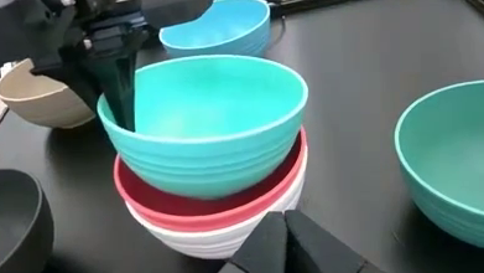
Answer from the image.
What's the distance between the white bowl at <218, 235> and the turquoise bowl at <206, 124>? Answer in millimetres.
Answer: About 132 mm.
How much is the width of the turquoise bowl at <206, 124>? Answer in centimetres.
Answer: About 12.8 cm.
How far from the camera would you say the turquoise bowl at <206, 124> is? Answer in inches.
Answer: About 14.4 in.
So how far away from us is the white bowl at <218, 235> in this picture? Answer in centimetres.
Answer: About 26.2 cm.
